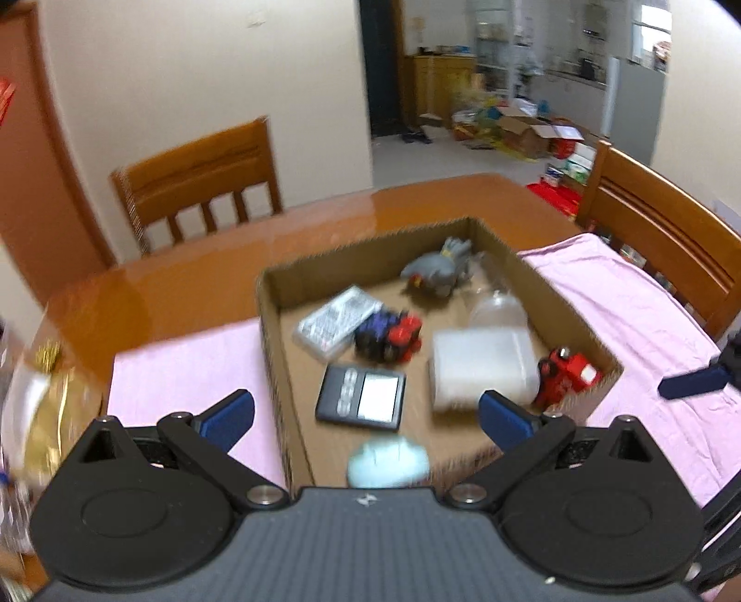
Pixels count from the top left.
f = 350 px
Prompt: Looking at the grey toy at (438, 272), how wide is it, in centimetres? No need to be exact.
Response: 4 centimetres.

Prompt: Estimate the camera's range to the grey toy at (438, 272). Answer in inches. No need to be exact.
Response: 13 inches.

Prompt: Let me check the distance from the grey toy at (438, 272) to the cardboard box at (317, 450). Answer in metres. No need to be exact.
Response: 0.20 metres.

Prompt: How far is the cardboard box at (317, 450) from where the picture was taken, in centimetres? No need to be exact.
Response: 25 centimetres.

